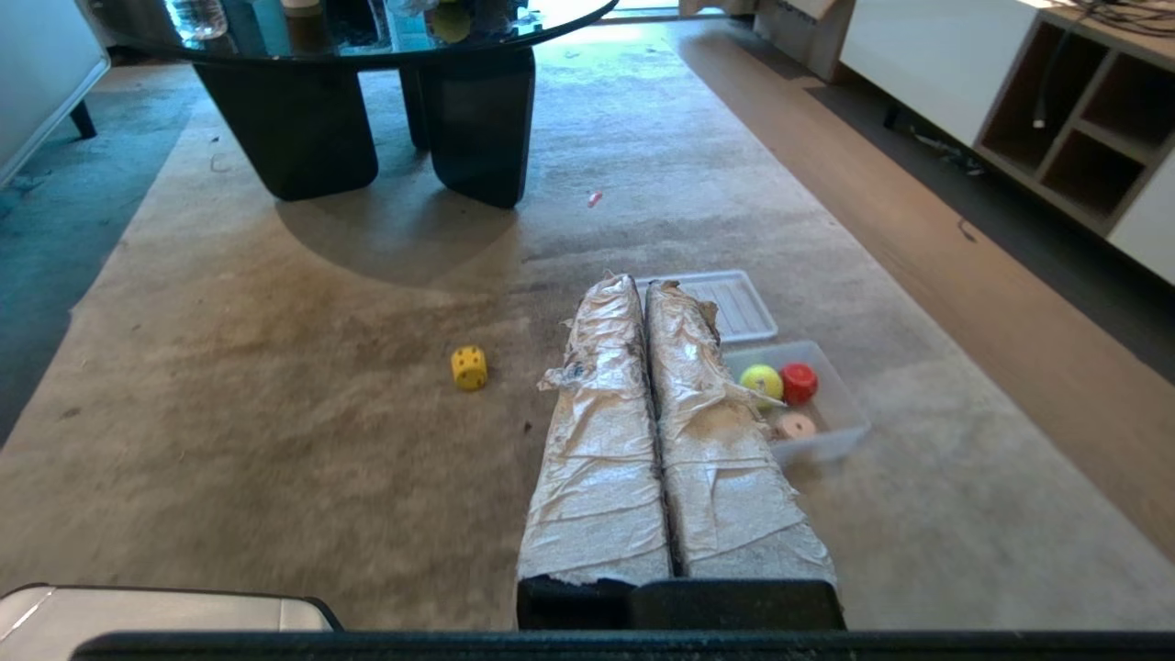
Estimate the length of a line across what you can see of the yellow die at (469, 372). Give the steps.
Physical span ~ 7.1 cm
Endpoints: (469, 345), (469, 390)
Apparent span = 390 - 345 = 45 px
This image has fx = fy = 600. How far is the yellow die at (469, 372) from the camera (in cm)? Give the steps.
Distance from the camera = focal length * physical span / apparent span = 600 * 7.1 / 45 = 94.7 cm
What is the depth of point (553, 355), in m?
1.008
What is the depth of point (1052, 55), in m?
1.224
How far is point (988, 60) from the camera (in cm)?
131.4
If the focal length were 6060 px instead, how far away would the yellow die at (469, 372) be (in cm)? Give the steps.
Distance from the camera = focal length * physical span / apparent span = 6060 * 7.1 / 45 = 956.1 cm
